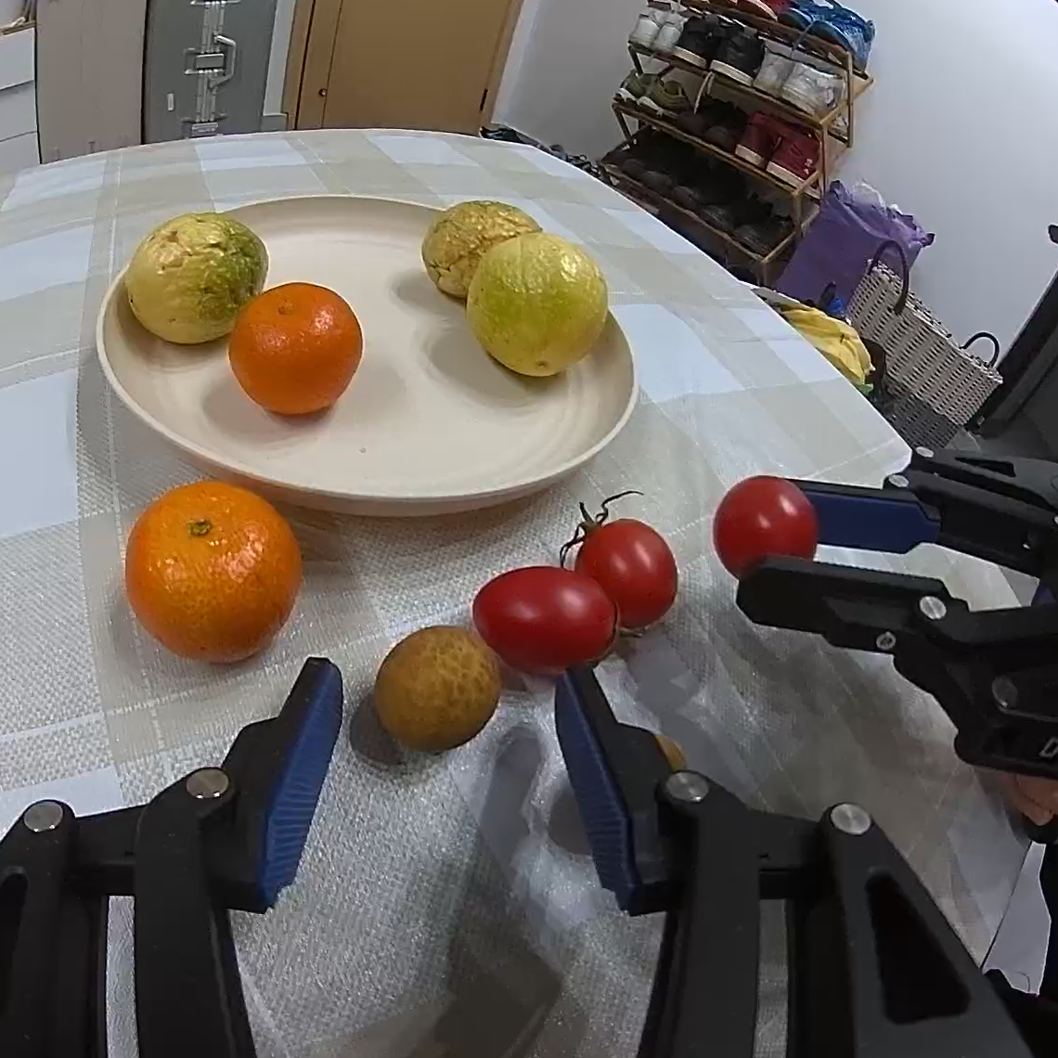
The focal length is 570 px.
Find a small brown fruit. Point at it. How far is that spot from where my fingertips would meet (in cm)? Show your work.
Where the fingertips would meet: pixel (445, 675), depth ≈ 13.1 cm
Small brown fruit: pixel (438, 684), depth ≈ 11.0 cm
Forward = object depth - fingertip depth = 11.0 - 13.1 = -2.1 cm
Right of the fingertips ≈ -0.1 cm
Down from the fingertips ≈ -0.4 cm
Distance = √(forward² + right² + down²) = √((-2.1)² + (-0.1)² + (-0.4)²) = 2.1 cm
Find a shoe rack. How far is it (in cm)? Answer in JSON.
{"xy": [731, 94], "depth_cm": 106.8}
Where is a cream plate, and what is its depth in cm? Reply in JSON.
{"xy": [432, 429], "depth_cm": 18.6}
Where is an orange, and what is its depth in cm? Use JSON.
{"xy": [211, 554], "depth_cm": 10.7}
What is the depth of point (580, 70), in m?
1.575
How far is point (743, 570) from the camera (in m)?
0.125
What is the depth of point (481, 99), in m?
1.926
